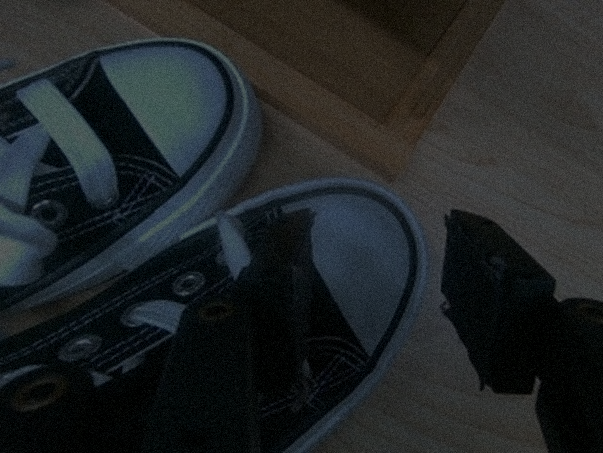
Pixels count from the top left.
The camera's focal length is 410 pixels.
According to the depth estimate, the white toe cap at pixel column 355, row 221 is 7.3 in from the camera.
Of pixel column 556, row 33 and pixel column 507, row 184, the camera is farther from pixel column 556, row 33.
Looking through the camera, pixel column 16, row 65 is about 8.1 in away.
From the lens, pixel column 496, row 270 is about 2.9 in away.
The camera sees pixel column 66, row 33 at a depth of 8.4 in.
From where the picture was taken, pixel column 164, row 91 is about 6.1 in away.
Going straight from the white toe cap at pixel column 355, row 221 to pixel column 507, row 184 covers 3.8 in.
